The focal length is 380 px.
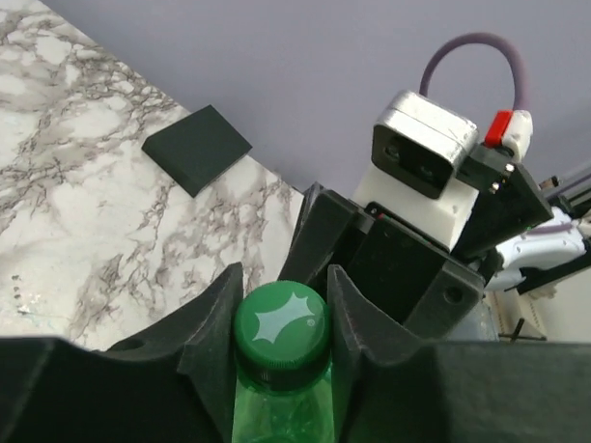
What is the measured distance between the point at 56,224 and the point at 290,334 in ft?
1.284

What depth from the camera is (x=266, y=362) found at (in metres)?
0.105

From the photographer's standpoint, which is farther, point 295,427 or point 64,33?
point 64,33

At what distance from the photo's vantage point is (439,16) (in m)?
0.509

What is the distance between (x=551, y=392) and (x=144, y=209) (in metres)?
0.501

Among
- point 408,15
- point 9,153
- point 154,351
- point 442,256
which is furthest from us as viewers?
point 408,15

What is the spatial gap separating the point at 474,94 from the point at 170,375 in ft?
2.062

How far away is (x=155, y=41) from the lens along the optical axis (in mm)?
601

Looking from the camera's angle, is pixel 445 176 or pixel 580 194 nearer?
pixel 445 176

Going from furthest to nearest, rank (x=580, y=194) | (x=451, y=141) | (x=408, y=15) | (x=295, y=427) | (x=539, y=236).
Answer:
(x=580, y=194)
(x=408, y=15)
(x=539, y=236)
(x=451, y=141)
(x=295, y=427)

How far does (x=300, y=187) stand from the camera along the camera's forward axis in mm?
758

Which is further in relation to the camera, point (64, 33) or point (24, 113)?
point (64, 33)

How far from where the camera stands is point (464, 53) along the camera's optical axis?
1.761 feet

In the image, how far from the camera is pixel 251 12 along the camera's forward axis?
0.548 metres

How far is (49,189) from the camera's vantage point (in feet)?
1.382

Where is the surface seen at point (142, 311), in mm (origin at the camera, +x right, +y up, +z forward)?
(-168, -98, 415)

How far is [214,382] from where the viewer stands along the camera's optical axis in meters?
0.095

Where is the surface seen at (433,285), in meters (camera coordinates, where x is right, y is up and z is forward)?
(0.063, -0.029, 0.171)

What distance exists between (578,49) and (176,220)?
1.946 ft

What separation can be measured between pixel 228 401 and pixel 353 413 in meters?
0.053

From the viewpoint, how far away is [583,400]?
0.030 metres

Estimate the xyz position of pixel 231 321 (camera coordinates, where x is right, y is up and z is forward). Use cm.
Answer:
(-2.0, -3.1, 11.6)

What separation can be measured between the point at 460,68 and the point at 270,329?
0.567m
